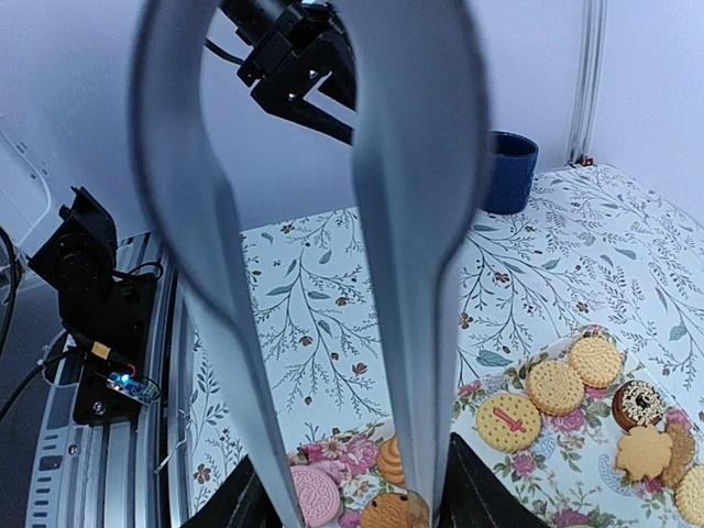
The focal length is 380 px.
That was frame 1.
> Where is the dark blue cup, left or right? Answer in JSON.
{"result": "right"}
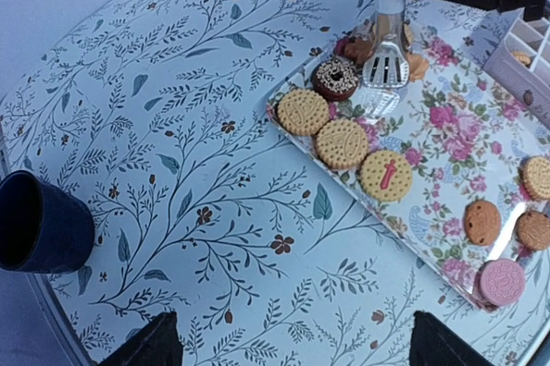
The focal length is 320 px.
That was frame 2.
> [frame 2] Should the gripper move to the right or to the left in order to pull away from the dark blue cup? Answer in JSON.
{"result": "right"}
